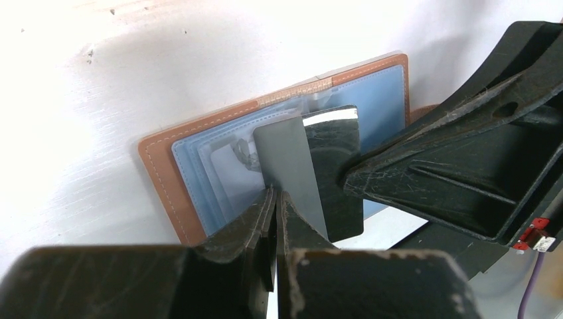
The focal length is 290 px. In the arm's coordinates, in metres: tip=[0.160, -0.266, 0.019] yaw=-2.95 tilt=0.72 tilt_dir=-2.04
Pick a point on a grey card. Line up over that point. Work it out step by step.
Grey card: at (285, 159)
Where the gripper would land: (266, 185)
Offset right in the picture: about 0.007 m
Offset up in the picture: about 0.018 m
Picture right, in the arm's axes = (cos(yaw), sin(yaw)) = (cos(-2.95), sin(-2.95)) = (-0.982, -0.190)
Picture up, in the arm's axes = (-sin(yaw), cos(yaw)) = (0.190, -0.982)
Move = offset right * picture right + offset up * picture up = 0.007 * (-0.982, -0.190) + 0.018 * (0.190, -0.982) = (-0.003, -0.019) m
New position = tip + move = (0.160, -0.266) + (-0.003, -0.019) = (0.157, -0.285) m
Length of the move = sqrt((-0.003)^2 + (-0.019)^2) = 0.019 m
Already lined up (within 0.02 m)? 0.019 < 0.02, so yes
